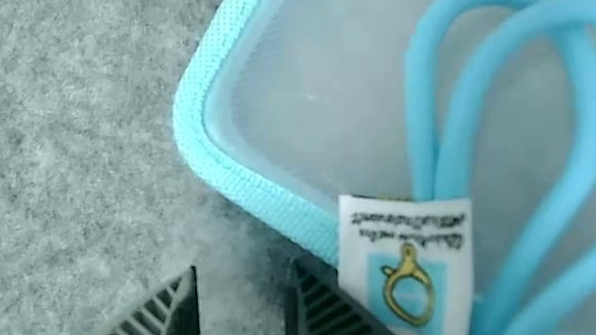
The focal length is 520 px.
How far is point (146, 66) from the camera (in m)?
0.173
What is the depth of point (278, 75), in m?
0.155
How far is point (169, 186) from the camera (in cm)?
16.4
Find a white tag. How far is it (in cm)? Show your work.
Position in the image: (404, 250)
Opposite edges: (339, 276), (473, 279)
Apparent size = √((473 - 339)² + (279 - 276)²) = 134 px
Actual size ≈ 2.5 cm
Depth = focal length × actual size / apparent size = 520 × 2.5 / 134 = 9.7 cm
